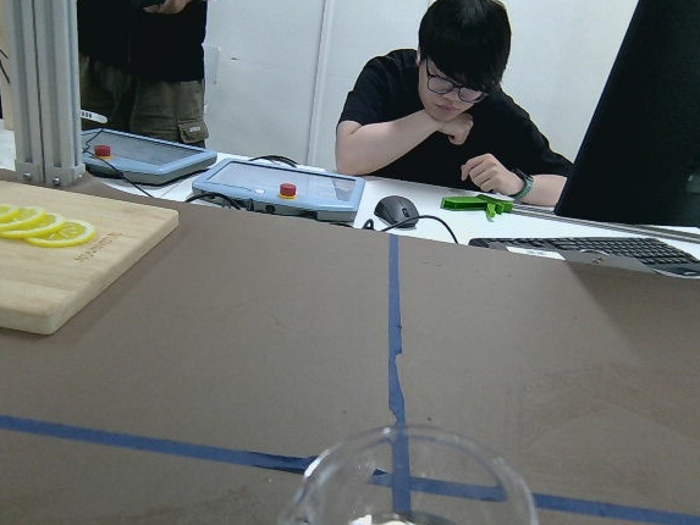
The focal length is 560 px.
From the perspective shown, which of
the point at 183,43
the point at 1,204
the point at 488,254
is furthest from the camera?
the point at 183,43

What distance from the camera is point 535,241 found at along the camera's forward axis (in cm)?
100.1

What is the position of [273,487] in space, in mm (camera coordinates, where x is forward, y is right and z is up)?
(292, -40, -117)

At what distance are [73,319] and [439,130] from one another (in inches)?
39.97

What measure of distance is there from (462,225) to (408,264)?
520mm

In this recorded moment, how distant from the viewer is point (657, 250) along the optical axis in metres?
1.041

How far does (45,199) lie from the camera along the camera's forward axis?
22.28 inches

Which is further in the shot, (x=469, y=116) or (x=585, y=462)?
(x=469, y=116)

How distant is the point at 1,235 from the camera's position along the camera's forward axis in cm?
47.0

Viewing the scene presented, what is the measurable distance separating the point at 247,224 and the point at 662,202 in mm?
539

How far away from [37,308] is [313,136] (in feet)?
7.327

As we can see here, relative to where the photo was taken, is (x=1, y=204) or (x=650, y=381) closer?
(x=650, y=381)

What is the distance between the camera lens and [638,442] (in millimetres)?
368

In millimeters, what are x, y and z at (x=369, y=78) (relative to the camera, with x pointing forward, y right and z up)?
(1344, 47, 437)

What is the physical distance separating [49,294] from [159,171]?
0.670 metres

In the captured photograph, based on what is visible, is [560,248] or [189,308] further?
[560,248]

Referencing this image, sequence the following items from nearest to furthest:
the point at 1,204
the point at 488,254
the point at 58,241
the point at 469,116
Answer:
the point at 58,241
the point at 1,204
the point at 488,254
the point at 469,116

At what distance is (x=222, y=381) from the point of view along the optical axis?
14.50 inches

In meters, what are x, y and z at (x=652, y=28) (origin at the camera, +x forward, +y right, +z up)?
(0.608, 0.328, 0.254)

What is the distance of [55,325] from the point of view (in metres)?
0.387

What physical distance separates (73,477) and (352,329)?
0.750 ft

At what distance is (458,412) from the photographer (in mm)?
373

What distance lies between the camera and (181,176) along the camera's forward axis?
1102 millimetres
